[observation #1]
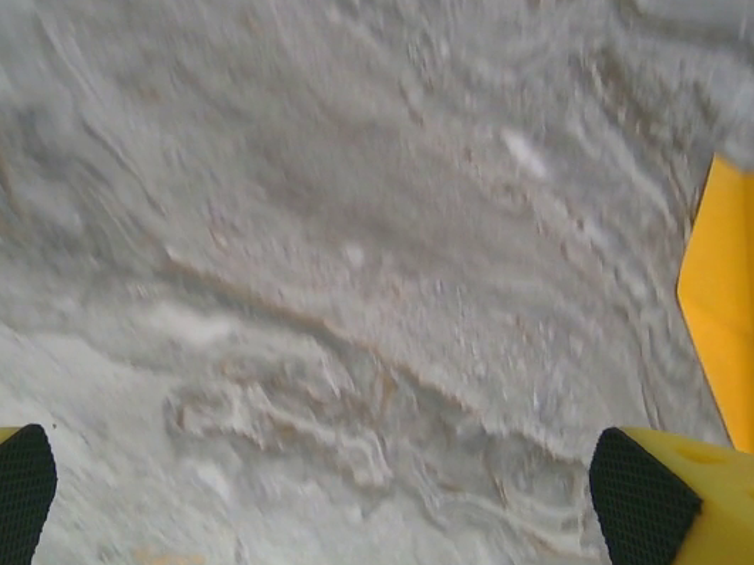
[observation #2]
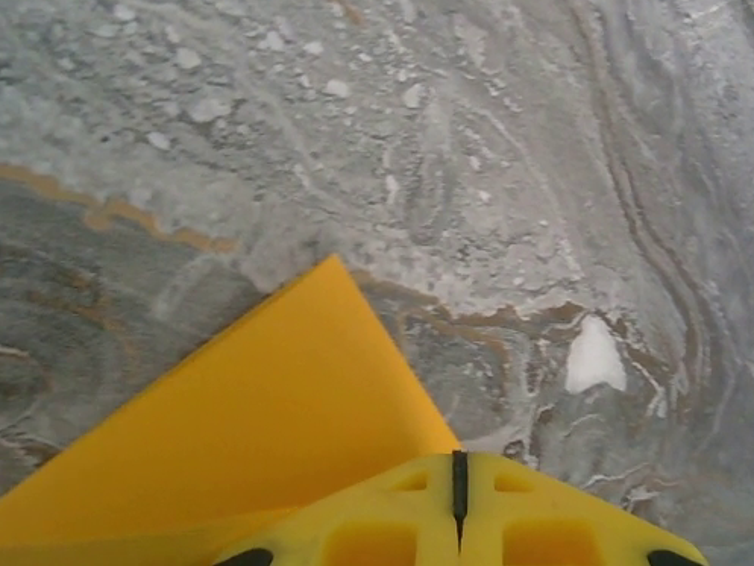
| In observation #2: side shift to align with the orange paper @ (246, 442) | 0.030 meters to the left |
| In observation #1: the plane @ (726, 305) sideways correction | 0.228 meters to the right |
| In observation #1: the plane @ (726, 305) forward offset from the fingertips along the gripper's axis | 0.200 meters |
